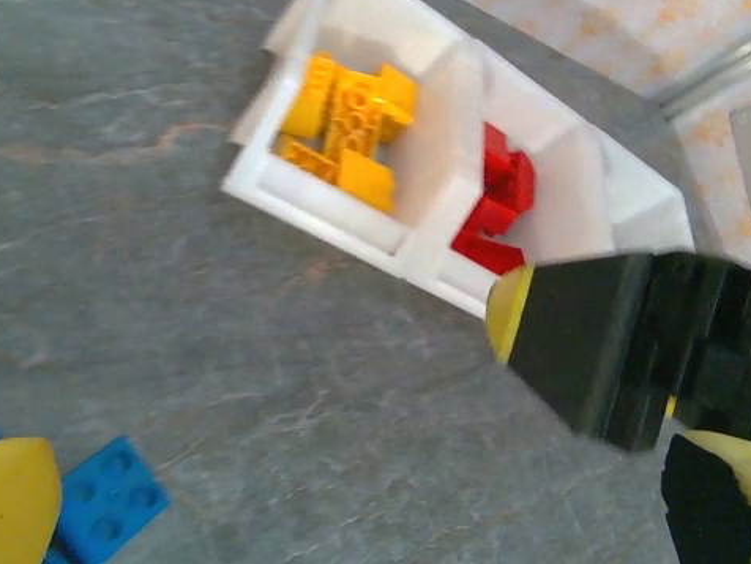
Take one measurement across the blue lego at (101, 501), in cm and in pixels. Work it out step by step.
True size ≈ 3.1 cm
Edges: (77, 468), (128, 538)
Size in pixels = √((128 - 77)² + (538 - 468)²) = 87 px
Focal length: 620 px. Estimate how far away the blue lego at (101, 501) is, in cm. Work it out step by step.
Depth = focal length × true size / size in pixels = 620 × 3.1 / 87 = 22.1 cm
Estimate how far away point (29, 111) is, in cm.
31.0
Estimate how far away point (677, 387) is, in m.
0.177
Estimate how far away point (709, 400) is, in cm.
17.2
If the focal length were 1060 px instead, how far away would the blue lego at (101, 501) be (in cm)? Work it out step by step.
Depth = focal length × true size / size in pixels = 1060 × 3.1 / 87 = 37.8 cm
